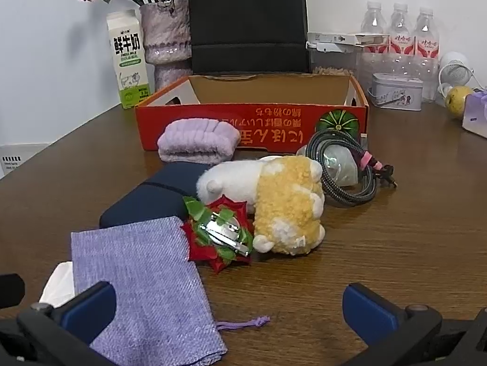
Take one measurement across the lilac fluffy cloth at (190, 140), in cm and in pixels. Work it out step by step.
True span ≈ 10.4 cm
Edges: (159, 138), (238, 143)
Apparent span = √((238 - 159)² + (143 - 138)²) = 79 px
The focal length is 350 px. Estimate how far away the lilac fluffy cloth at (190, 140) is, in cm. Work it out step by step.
Distance = focal length · true span / apparent span = 350 · 10.4 / 79 = 46.1 cm
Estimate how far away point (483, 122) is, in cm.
48.9
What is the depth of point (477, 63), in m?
0.635
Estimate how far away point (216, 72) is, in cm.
73.9
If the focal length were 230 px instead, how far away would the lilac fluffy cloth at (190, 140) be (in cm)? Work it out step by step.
Distance = focal length · true span / apparent span = 230 · 10.4 / 79 = 30.3 cm
